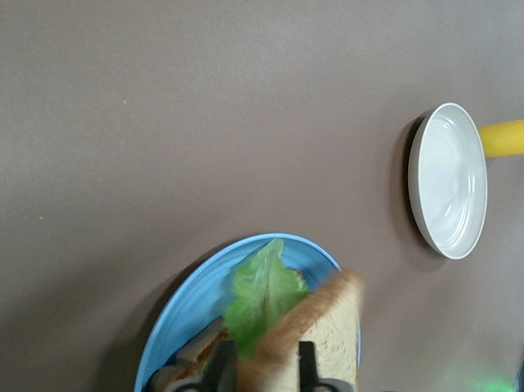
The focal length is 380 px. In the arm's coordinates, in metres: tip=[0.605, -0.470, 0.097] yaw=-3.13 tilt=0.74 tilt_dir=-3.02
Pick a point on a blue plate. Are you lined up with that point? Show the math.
Blue plate: at (200, 300)
Where the gripper would land if lowered straight down: (266, 361)
Gap right in the image ~ 0.024 m (measured in the arm's xy plane; from this camera angle, the point appears left of the landing spot)
Gap up in the image ~ 0.007 m
Image right, in the arm's axes = (cos(yaw), sin(yaw)) = (cos(-3.13), sin(-3.13)) = (-1.000, -0.012)
Image up, in the arm's axes = (-sin(yaw), cos(yaw)) = (0.012, -1.000)
Move = gap right * image right + gap up * image up = 0.024 * (-1.000, -0.012) + 0.007 * (0.012, -1.000) = (-0.024, -0.007) m
New position = tip + move = (0.605, -0.470) + (-0.024, -0.007) = (0.581, -0.477) m
Distance to move = sqrt((-0.024)**2 + (-0.007)**2) = 0.025 m
Lined up (within 0.02 m)? 0.025 >= 0.02, so no
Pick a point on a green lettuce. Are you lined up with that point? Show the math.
Green lettuce: at (269, 289)
Where the gripper would land if lowered straight down: (266, 361)
Gap right in the image ~ 0.062 m
Gap up in the image ~ 0.012 m
Image right, in the arm's axes = (cos(yaw), sin(yaw)) = (cos(-3.13), sin(-3.13)) = (-1.000, -0.012)
Image up, in the arm's axes = (-sin(yaw), cos(yaw)) = (0.012, -1.000)
Move = gap right * image right + gap up * image up = 0.062 * (-1.000, -0.012) + 0.012 * (0.012, -1.000) = (-0.062, -0.013) m
New position = tip + move = (0.605, -0.470) + (-0.062, -0.013) = (0.543, -0.483) m
Distance to move = sqrt((-0.062)**2 + (-0.013)**2) = 0.063 m
Lined up (within 0.02 m)? 0.063 >= 0.02, so no
